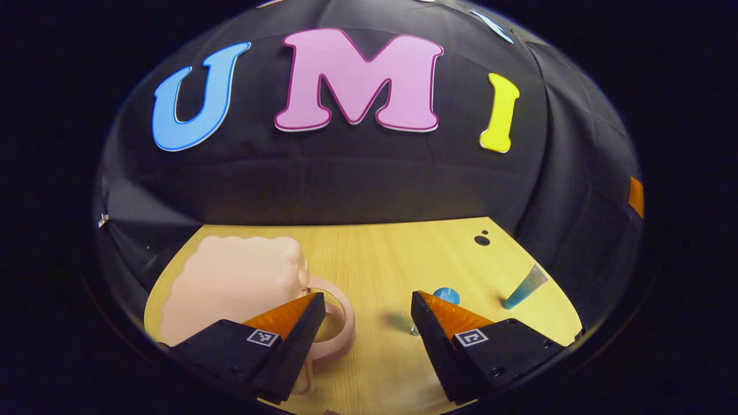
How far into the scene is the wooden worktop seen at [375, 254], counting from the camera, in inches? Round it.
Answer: 18 inches
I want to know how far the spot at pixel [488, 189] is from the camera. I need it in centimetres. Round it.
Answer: 54 centimetres
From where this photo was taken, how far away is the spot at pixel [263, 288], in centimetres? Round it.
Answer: 18 centimetres
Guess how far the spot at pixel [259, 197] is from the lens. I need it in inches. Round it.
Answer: 18 inches
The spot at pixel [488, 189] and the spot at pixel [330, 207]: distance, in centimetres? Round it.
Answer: 53 centimetres
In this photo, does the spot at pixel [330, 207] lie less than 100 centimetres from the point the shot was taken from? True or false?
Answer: true
